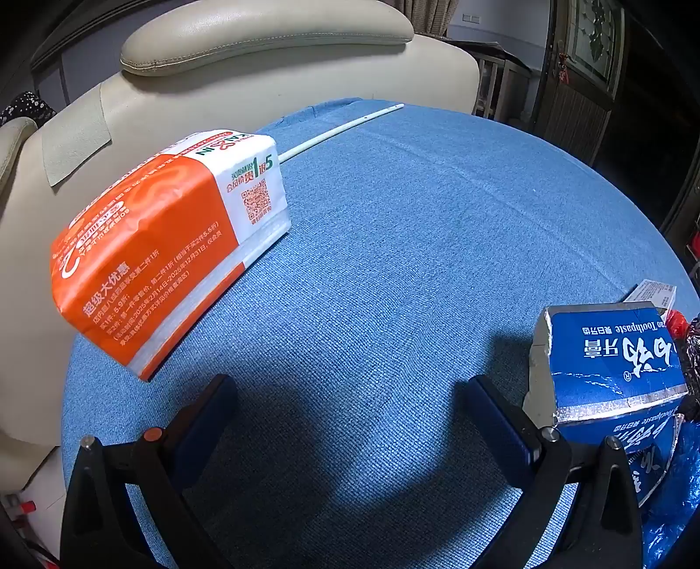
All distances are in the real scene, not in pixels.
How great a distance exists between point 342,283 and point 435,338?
58mm

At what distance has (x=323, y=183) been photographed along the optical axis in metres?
0.21

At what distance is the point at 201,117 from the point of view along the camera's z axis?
10.05 inches

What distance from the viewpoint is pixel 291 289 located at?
0.481 feet

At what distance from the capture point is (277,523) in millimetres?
78

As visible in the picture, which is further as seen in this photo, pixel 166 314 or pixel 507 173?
pixel 507 173

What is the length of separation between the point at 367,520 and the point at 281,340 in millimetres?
92

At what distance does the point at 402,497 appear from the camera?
0.09m

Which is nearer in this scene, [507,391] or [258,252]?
[507,391]

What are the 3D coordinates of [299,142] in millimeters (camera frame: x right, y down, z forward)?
(-60, -188, 275)

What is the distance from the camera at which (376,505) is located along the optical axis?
0.275 ft

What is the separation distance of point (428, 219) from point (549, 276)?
101mm

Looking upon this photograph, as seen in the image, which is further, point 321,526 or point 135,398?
point 135,398

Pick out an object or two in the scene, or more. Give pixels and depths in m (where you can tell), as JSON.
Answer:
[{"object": "beige sofa", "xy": [263, 66]}, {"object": "torn blue toothpaste box", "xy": [613, 372]}, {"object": "thin white rod", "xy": [341, 129], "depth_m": 0.296}, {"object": "blue tablecloth", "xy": [394, 245], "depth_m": 0.167}]

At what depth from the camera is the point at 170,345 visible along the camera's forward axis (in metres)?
0.12

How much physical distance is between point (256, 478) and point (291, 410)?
35mm

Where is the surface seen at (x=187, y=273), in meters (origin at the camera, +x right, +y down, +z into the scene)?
(-0.076, -0.013, 0.110)

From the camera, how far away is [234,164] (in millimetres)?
105
